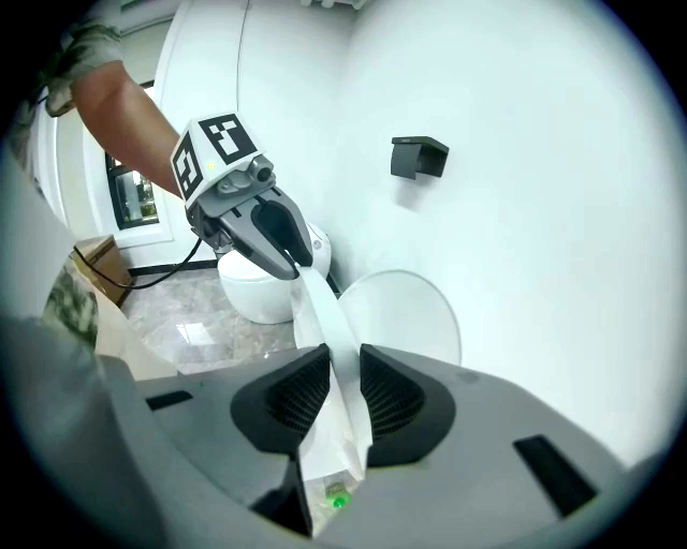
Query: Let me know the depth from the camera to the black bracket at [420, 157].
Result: Roughly 467 mm.
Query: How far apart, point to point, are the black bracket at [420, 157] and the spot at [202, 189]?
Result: About 612 mm, straight-line.
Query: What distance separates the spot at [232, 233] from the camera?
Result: I'd say 150 mm.
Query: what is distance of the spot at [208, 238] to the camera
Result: Estimated at 177 mm.
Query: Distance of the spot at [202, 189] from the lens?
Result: It's about 122 mm away.
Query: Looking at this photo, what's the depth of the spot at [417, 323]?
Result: Roughly 249 mm.
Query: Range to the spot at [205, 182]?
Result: That's 117 mm.
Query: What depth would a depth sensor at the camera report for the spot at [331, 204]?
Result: Its depth is about 1249 mm.
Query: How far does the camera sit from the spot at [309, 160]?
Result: I'd estimate 1263 mm.
